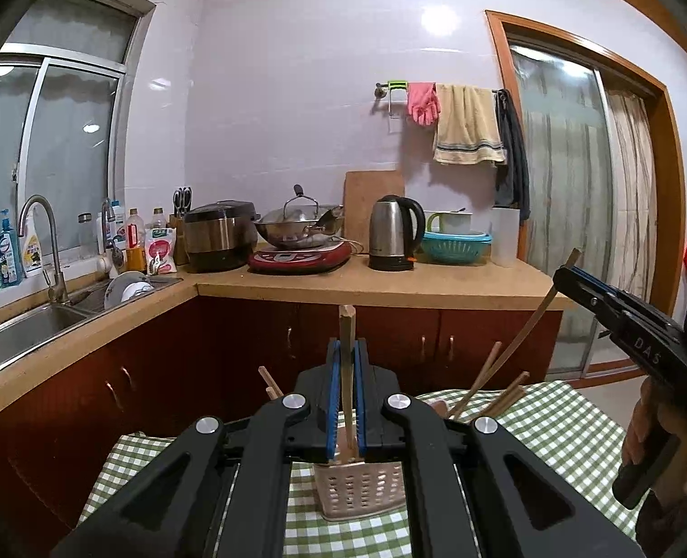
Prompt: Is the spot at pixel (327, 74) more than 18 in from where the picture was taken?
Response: yes

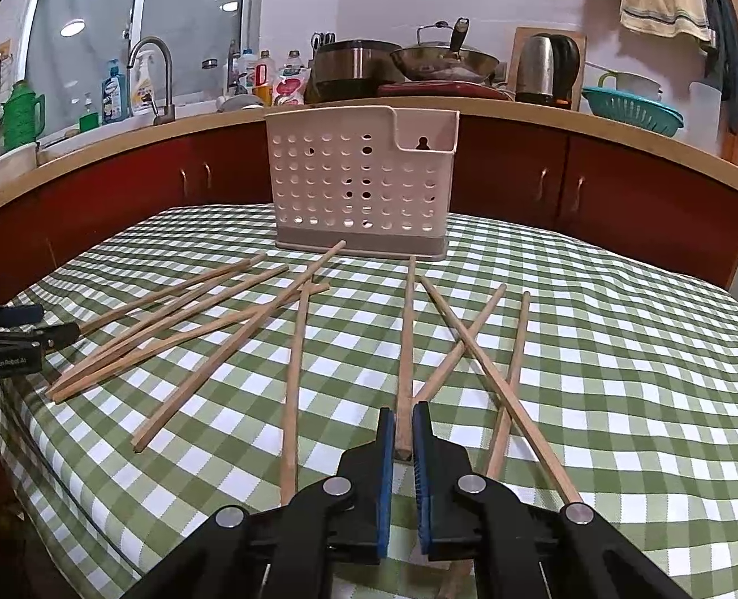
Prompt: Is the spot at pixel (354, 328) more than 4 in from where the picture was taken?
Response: yes

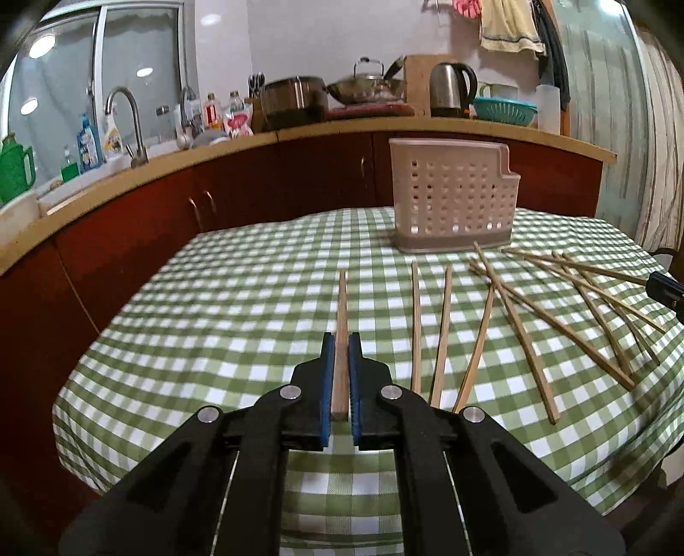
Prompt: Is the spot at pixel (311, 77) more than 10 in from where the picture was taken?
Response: yes

